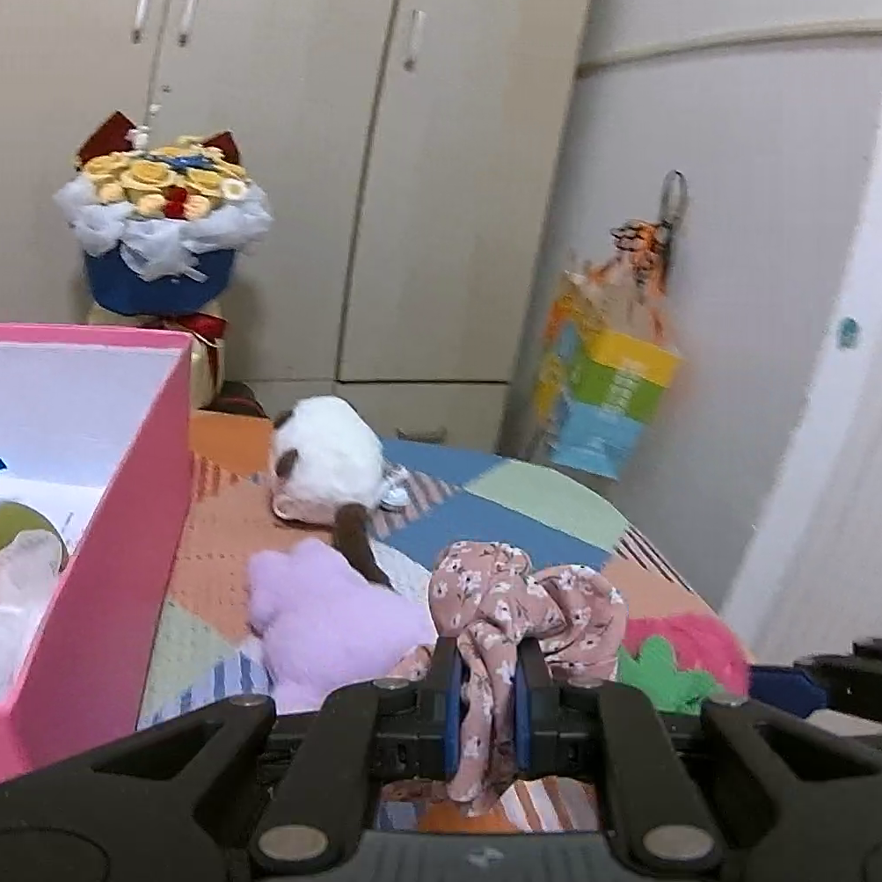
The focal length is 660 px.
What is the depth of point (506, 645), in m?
0.142
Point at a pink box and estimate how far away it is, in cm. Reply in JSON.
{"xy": [80, 407], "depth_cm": 34.1}
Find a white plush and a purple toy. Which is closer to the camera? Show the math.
White plush: pixel (339, 462), depth ≈ 37.3 cm
Purple toy: pixel (330, 630), depth ≈ 27.3 cm
Comparison: 27.3 < 37.3
Closer to the camera: purple toy
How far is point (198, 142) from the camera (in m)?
0.676
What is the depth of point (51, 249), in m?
0.760
